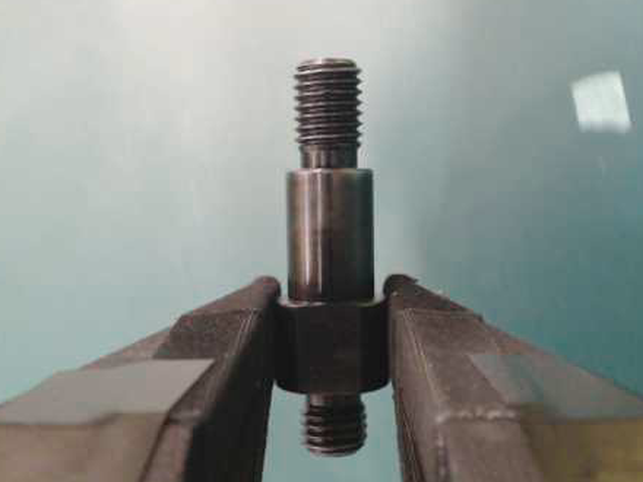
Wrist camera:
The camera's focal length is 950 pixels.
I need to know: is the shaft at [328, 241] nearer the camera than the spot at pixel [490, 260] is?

Yes.

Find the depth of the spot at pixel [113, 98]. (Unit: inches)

Around 9.6 inches.

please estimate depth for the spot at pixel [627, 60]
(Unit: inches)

Around 8.6 inches.

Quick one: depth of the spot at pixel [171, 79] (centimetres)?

Around 24.3 centimetres.

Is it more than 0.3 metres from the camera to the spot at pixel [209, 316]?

No.

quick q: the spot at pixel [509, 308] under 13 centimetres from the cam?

No.

